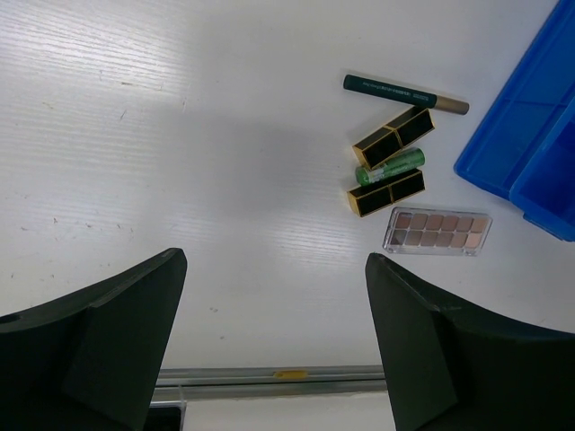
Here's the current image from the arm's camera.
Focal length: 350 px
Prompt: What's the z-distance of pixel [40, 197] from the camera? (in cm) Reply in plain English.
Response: From the lens, pixel [40, 197] is about 29.5 centimetres away.

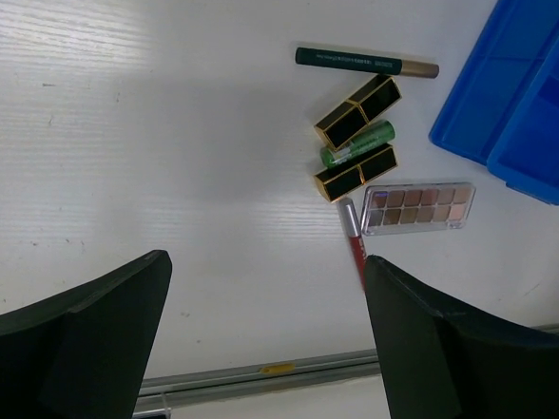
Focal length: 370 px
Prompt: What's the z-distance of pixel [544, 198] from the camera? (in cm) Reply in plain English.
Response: From the lens, pixel [544, 198] is about 34.0 centimetres away.

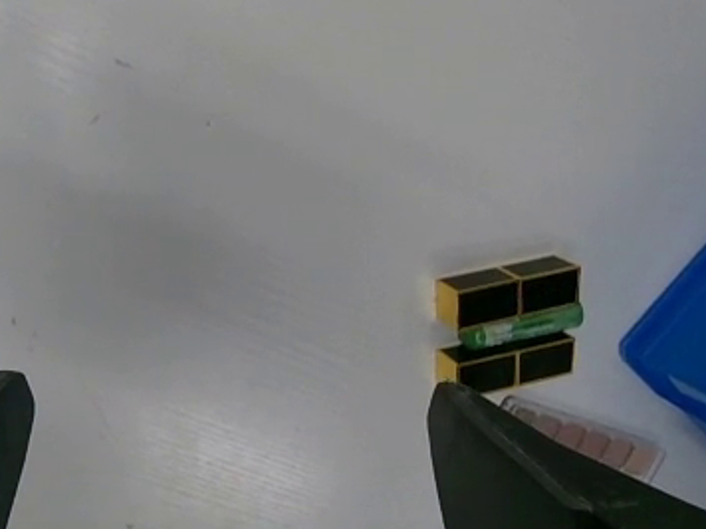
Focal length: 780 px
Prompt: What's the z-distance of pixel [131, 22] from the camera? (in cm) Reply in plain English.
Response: From the lens, pixel [131, 22] is about 32.4 centimetres away.

